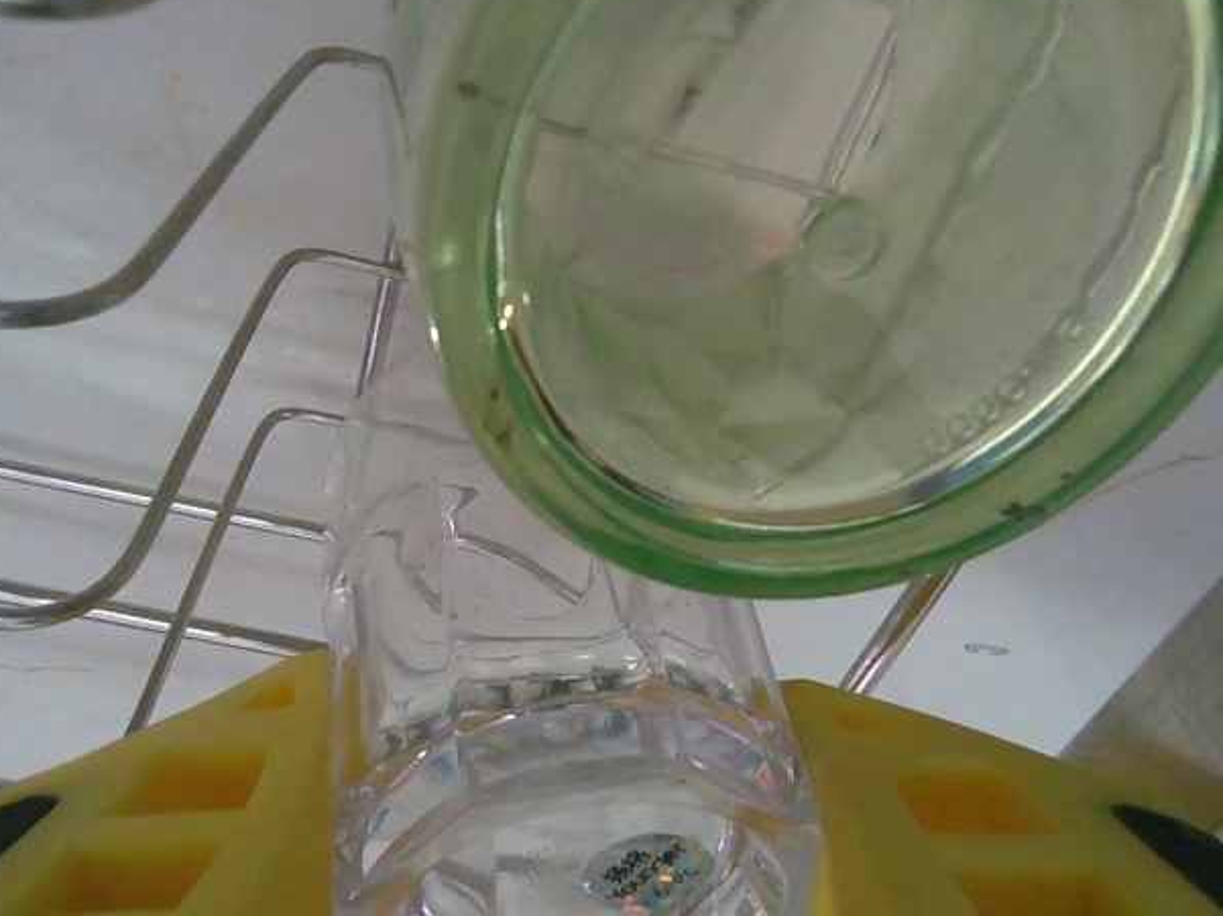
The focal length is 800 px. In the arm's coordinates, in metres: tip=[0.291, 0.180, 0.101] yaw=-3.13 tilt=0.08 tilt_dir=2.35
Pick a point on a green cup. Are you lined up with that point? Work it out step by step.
Green cup: pixel (817, 245)
Spot straight below the gripper: (579, 713)
Gap right in the image: about 0.046 m
Gap up in the image: about 0.033 m
Image right, in the arm's axes = (cos(yaw), sin(yaw)) = (cos(-3.13), sin(-3.13)) = (-1.000, -0.012)
Image up, in the arm's axes = (-sin(yaw), cos(yaw)) = (0.012, -1.000)
Move = gap right * image right + gap up * image up = 0.046 * (-1.000, -0.012) + 0.033 * (0.012, -1.000) = (-0.046, -0.034) m
New position = tip + move = (0.291, 0.180) + (-0.046, -0.034) = (0.245, 0.146) m
Distance to move = sqrt((-0.046)^2 + (-0.034)^2) = 0.057 m
Lined up (within 0.02 m)? 0.057 >= 0.02, so no
